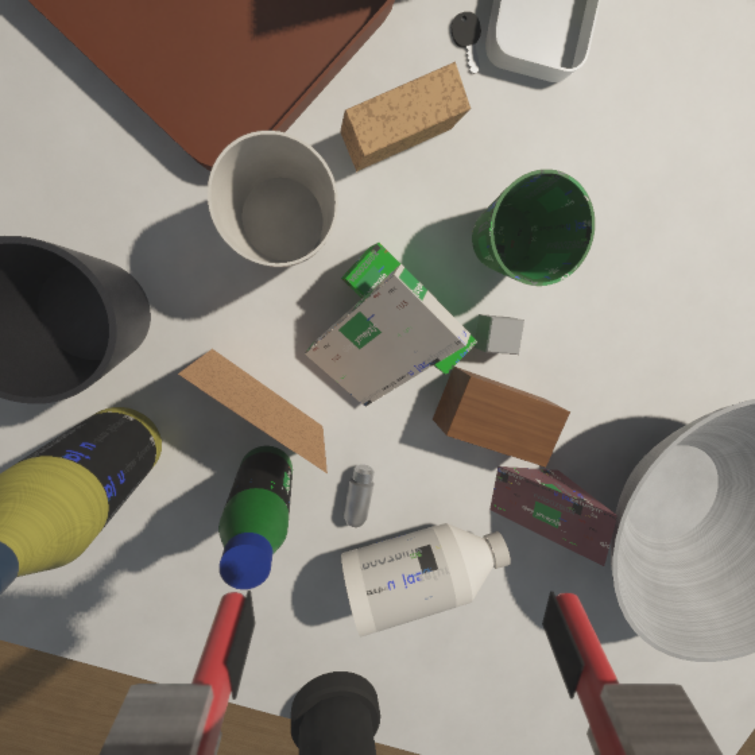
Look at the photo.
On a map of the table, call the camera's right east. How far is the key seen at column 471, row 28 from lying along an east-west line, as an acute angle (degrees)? 73
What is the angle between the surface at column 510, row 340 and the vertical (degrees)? 90
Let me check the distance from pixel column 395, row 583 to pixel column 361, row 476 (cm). 9.0
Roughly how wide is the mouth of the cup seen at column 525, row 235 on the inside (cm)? 7.4
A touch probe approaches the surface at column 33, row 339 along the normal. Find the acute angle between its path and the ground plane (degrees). 6
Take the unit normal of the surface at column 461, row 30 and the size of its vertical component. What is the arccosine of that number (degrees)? 0
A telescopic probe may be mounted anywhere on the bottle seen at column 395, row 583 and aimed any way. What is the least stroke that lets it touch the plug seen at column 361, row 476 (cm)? 1.9
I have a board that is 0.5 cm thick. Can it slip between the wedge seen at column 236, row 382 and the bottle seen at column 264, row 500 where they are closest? yes
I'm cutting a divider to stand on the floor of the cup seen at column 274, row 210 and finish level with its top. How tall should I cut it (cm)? 9.2
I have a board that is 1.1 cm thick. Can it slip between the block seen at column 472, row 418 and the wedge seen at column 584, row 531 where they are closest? yes
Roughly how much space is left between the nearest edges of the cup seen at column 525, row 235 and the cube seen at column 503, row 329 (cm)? 3.3
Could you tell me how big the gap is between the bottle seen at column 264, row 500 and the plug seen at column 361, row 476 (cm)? 5.0
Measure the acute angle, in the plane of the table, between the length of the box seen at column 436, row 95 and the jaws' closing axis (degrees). 25
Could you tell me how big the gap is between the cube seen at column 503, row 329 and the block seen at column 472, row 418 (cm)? 2.2
